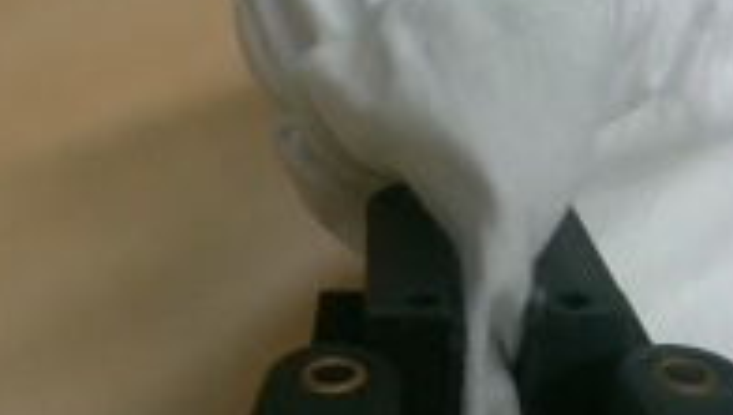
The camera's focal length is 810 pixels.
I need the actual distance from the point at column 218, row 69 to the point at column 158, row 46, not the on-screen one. 0.020 meters.
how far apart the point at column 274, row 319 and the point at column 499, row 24 0.115 meters.
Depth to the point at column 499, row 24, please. 0.105 meters.
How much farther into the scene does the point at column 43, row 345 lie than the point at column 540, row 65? 0.085 meters.
